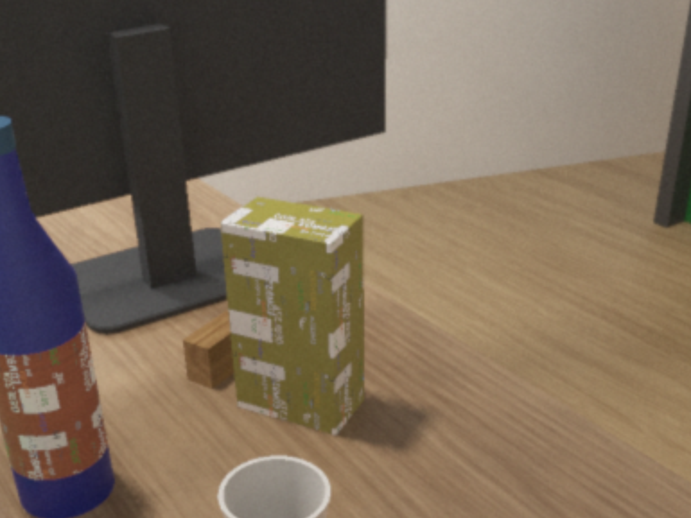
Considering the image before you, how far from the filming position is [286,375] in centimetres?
76.6

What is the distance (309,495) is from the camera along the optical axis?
620mm

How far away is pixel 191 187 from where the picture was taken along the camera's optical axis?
127.9 centimetres

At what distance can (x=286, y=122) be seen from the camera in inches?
40.92

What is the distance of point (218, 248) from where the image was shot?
1.08 meters

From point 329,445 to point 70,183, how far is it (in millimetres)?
390

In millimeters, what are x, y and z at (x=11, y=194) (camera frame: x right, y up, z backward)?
(-217, 42, -588)

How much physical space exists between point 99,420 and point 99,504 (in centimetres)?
7.1

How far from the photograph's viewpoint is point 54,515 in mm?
676

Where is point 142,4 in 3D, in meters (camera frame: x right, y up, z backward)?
(-0.197, 0.247, -0.900)

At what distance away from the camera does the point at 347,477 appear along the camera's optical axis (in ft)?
2.37

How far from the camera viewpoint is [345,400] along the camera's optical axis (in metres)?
0.78

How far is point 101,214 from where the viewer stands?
1203 millimetres

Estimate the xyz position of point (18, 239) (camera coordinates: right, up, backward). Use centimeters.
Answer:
(-21.6, 1.3, -59.6)
